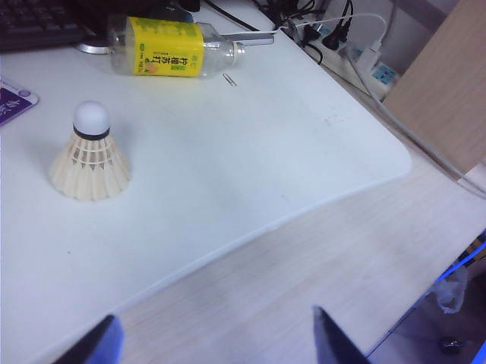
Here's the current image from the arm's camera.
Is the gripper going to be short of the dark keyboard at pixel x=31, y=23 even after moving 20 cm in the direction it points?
Yes.
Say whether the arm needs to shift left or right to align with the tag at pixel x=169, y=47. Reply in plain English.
To bring the tool in line with the tag at pixel x=169, y=47, nudge it left.
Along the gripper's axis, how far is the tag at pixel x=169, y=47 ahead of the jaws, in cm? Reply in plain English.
Along the gripper's pointing direction, the tag at pixel x=169, y=47 lies ahead of the fingertips by 36.9 cm.
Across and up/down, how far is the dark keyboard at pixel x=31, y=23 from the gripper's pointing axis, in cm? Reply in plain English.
To line the gripper up with the dark keyboard at pixel x=31, y=23 in its own frame, it should move 23.9 cm left and 4.9 cm up.
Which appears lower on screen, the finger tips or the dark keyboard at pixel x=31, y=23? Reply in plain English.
The finger tips are lower in the image.
